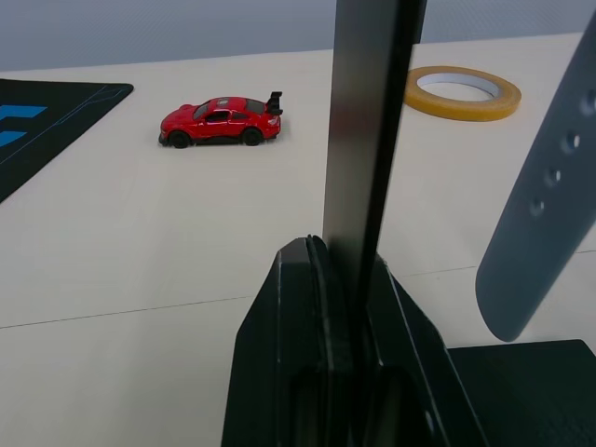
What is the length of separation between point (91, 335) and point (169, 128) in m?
0.187

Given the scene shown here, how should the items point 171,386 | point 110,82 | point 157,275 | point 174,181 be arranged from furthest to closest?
point 110,82
point 174,181
point 157,275
point 171,386

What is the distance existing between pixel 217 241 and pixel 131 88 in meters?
0.291

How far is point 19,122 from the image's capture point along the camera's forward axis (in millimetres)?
349

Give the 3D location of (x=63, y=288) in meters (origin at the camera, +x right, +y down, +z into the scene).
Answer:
(-0.120, 0.033, 0.191)

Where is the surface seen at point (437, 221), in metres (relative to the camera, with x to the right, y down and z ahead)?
(0.088, -0.003, 0.222)

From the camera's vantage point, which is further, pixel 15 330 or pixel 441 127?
pixel 441 127

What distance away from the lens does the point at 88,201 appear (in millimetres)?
250

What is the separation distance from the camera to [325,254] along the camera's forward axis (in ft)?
0.264

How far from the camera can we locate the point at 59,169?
28.5 cm

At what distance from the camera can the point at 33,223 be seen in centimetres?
23.3

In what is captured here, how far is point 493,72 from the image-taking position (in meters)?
0.416

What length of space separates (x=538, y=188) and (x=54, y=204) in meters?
0.276

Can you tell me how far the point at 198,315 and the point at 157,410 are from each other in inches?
1.78

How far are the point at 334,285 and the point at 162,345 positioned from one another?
123 millimetres

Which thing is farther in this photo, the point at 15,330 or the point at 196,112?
the point at 196,112

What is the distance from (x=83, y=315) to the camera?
0.583ft

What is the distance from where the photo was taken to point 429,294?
0.181 metres

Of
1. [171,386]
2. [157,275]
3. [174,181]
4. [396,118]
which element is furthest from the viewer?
[174,181]

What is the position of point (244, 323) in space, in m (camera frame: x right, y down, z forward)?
(-0.009, 0.018, 0.068)

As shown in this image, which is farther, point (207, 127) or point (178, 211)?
point (207, 127)

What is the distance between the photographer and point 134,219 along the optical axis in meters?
0.233

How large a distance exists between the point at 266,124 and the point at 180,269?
0.498 ft
